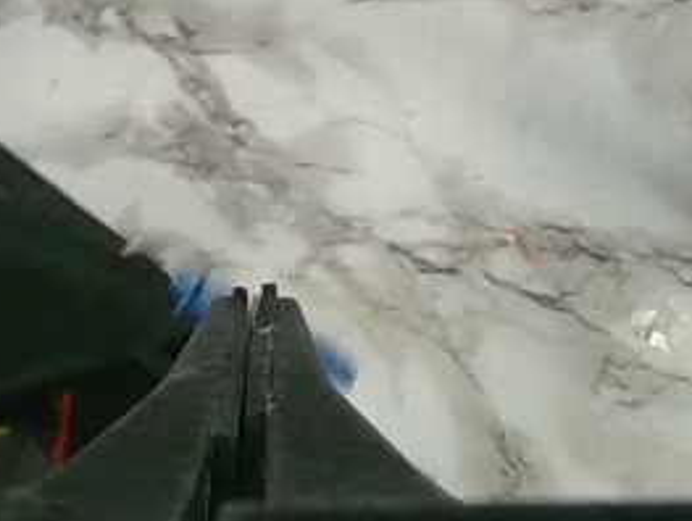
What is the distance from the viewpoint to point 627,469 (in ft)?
1.067

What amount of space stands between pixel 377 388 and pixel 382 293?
0.115ft

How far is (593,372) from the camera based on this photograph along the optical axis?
33.1cm

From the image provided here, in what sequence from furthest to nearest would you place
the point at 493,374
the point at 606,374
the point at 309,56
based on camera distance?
the point at 309,56, the point at 493,374, the point at 606,374

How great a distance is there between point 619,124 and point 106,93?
0.255 metres

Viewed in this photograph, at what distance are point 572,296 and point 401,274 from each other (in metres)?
0.067

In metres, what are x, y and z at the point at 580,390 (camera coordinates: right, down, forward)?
(0.074, 0.041, 0.334)

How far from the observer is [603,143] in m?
0.325

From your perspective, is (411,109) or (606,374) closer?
(606,374)

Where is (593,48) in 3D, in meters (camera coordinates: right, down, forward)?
(0.078, -0.067, 0.326)

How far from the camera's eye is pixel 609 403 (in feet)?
1.076

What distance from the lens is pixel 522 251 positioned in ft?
1.132

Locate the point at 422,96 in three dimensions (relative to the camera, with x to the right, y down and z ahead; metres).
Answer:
(0.027, -0.059, 0.367)

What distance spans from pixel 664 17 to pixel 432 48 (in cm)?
8.4

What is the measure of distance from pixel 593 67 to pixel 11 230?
215mm

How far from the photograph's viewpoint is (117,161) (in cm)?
47.6

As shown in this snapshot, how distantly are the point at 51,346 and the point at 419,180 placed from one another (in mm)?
211

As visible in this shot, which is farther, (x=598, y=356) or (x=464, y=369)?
(x=464, y=369)

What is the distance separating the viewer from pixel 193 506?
0.080m

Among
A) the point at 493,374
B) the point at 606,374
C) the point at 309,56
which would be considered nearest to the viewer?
the point at 606,374

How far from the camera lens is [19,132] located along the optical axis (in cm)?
52.4

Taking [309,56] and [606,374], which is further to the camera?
[309,56]

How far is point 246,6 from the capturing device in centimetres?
42.1
